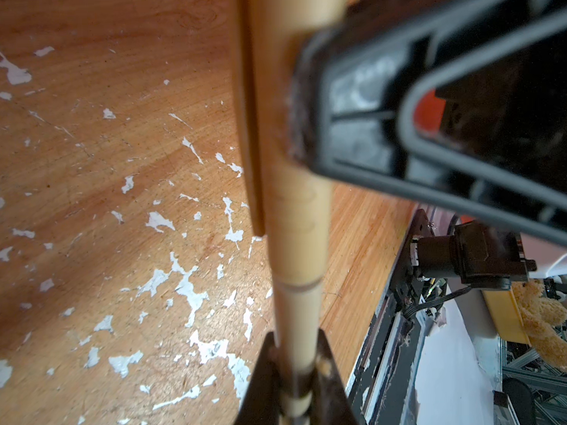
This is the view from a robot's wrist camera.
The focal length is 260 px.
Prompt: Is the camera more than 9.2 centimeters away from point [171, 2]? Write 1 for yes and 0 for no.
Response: 1

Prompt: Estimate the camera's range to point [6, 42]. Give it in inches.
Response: The camera is 5.6 inches from point [6, 42].

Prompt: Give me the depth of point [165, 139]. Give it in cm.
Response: Its depth is about 19.2 centimeters.

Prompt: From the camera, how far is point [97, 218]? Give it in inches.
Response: Point [97, 218] sits about 6.3 inches away.

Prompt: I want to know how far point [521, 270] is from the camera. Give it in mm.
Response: Somewhere near 307 millimeters.

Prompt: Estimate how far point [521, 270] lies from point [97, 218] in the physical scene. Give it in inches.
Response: My estimate is 16.9 inches.

